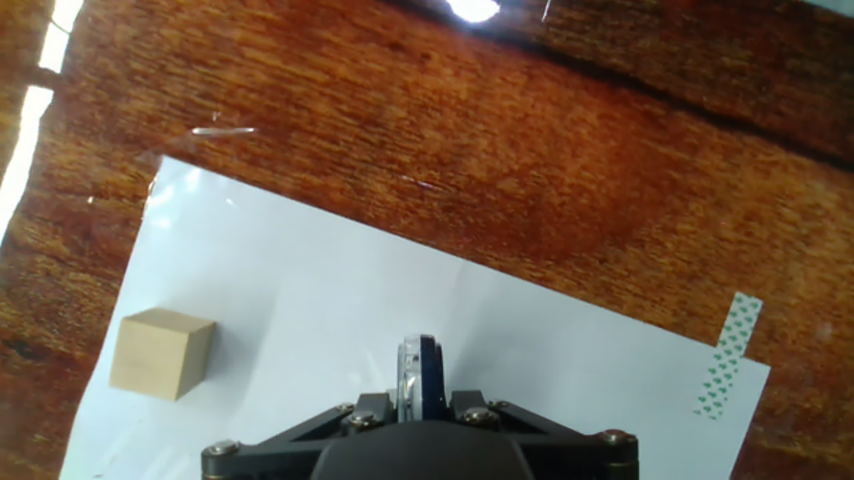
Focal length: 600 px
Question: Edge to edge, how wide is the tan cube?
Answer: The tan cube is roughly 3.9 cm across.

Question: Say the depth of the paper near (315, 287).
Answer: From the viewpoint of this photo, the paper near (315, 287) is 28.4 cm away.

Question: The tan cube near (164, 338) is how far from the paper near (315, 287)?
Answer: The tan cube near (164, 338) lies at a distance from the paper near (315, 287) of about 6.7 cm.

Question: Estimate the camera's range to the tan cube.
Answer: The tan cube sits 25.6 cm from the camera.

